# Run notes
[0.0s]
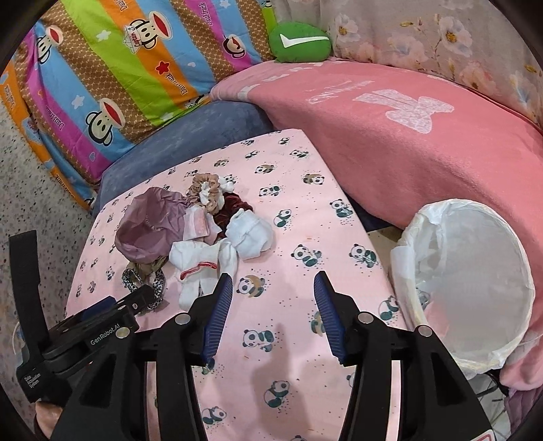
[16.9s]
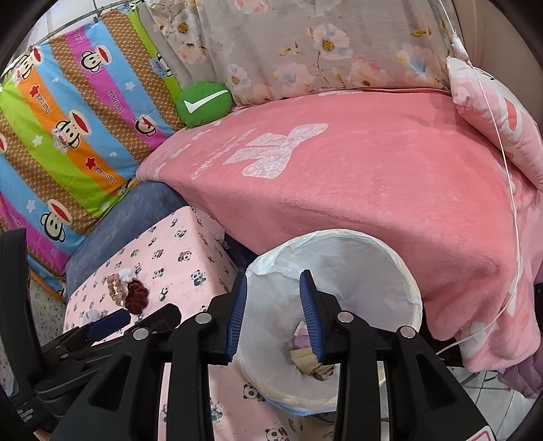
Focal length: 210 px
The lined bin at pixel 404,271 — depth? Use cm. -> The lined bin at pixel 404,271 has a depth from the camera of 22.0 centimetres.
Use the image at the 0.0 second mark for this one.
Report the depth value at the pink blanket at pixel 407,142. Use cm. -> The image puts the pink blanket at pixel 407,142 at a depth of 30.1 centimetres.
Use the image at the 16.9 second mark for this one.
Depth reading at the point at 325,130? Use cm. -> The z-distance from the camera to the point at 325,130 is 48.9 centimetres.
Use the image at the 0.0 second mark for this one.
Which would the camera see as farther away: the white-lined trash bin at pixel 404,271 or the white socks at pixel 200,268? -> Of the white-lined trash bin at pixel 404,271 and the white socks at pixel 200,268, the one sitting further away is the white socks.
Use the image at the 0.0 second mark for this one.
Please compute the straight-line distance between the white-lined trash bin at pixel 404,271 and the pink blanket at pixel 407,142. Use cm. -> A straight line from the white-lined trash bin at pixel 404,271 to the pink blanket at pixel 407,142 would be 25.5 centimetres long.
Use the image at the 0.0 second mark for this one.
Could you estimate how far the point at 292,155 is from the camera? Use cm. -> The point at 292,155 has a depth from the camera of 39.1 centimetres.
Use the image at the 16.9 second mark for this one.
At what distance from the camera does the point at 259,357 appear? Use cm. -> The image puts the point at 259,357 at a depth of 24.4 centimetres.
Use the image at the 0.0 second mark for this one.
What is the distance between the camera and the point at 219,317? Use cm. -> The range from the camera to the point at 219,317 is 8.9 centimetres.
